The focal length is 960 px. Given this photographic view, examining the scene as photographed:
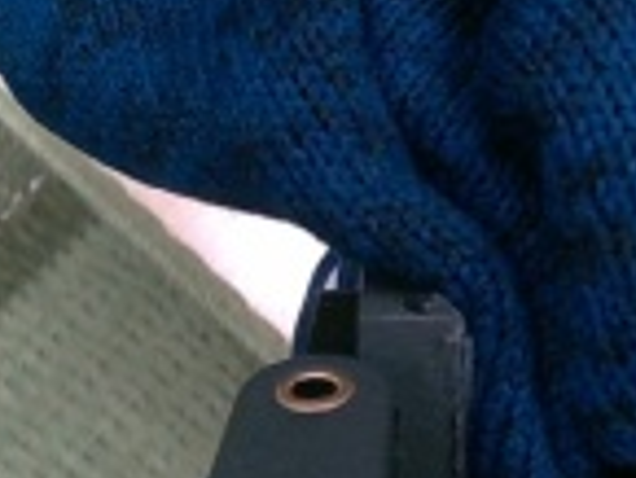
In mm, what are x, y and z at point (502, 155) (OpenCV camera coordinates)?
(16, -7, 82)

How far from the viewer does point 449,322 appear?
0.265 feet

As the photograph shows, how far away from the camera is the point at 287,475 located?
0.065 metres

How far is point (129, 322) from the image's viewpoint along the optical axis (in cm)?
46.2

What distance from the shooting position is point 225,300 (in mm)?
365

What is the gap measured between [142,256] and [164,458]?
9.4 centimetres

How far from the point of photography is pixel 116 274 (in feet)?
1.537

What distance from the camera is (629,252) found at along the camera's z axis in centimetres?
7.3

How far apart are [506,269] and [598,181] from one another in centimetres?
1.3

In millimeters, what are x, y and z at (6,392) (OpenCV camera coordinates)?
(-140, 69, 463)

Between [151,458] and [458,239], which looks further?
[151,458]

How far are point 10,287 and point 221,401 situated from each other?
117 millimetres

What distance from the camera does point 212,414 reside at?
44.3cm

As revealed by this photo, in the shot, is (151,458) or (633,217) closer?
(633,217)

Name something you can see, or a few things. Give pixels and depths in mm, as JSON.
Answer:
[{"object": "blue knit", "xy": [440, 72], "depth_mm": 81}]

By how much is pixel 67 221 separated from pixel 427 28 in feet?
1.375

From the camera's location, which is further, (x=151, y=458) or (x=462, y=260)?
(x=151, y=458)

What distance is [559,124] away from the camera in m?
0.074
